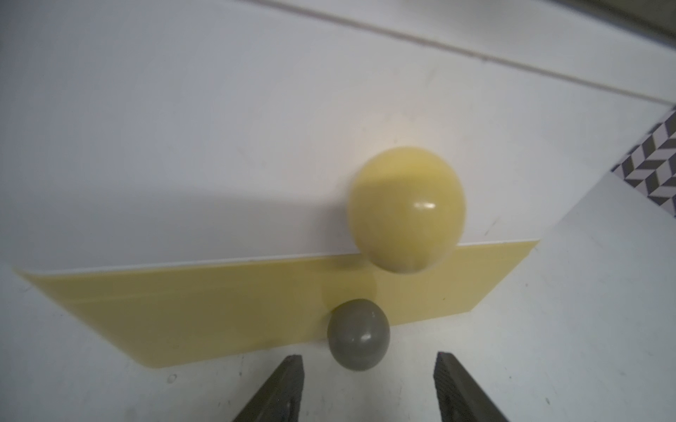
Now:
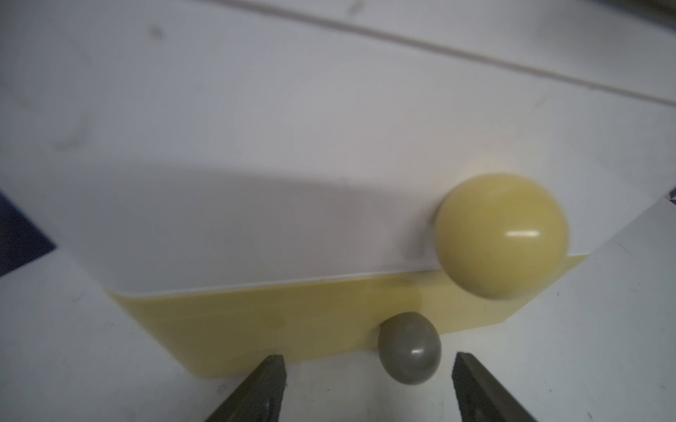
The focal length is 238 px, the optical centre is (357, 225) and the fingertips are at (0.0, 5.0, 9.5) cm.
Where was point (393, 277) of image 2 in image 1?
[326, 260]
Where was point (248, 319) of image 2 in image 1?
[184, 302]
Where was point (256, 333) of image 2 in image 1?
[198, 319]
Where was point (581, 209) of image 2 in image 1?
[517, 191]
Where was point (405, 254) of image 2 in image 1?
[330, 236]
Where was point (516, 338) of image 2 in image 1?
[481, 327]
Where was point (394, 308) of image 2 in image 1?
[343, 294]
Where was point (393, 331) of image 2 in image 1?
[341, 317]
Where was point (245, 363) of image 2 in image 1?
[192, 351]
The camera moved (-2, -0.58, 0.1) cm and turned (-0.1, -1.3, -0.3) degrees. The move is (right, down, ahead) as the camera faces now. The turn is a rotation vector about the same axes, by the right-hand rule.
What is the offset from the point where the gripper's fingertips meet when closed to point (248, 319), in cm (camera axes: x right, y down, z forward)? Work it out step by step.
In image 1: (184, 302)
Lens distortion: small
Corrected for the turn = (184, 302) rotated by (0.1, 1.3, 0.3) degrees = (192, 299)
Disparity in x = 192 − 248 = -56 px
Pixels from centre = 192 − 357 = -165 px
Depth = (focal length × move right − pixels from centre × move ahead) / disparity = (238 × (-2) − (-165) × 0.1) / (-56) = (-476 − (-16.5)) / (-56) = -459.5 / (-56) = 8.2 cm
Right of the camera ≈ -3.8 cm
Down from the camera ≈ 3.0 cm
Offset = (right, down, depth) − fingertips = (-3.8, 3.0, 8.2) − (0.0, 5.0, 9.5) = (-3.8, -2.0, -1.3) cm
Between the fingers? no
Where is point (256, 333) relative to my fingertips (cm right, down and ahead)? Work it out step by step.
In image 1: (198, 319)
Lens distortion: small
Corrected for the turn = (198, 319) rotated by (0.1, 1.3, 0.3) degrees = (205, 316)
Disparity in x = 205 − 256 = -51 px
Pixels from centre = 205 − 357 = -152 px
Depth = (focal length × move right − pixels from centre × move ahead) / disparity = (238 × (-2) − (-152) × 0.1) / (-51) = (-476 − (-15.2)) / (-51) = -460.8 / (-51) = 9.0 cm
Right of the camera ≈ -3.9 cm
Down from the camera ≈ 3.9 cm
Offset = (right, down, depth) − fingertips = (-3.9, 3.9, 9.0) − (0.0, 5.0, 9.5) = (-3.9, -1.1, -0.5) cm
Between the fingers? maybe
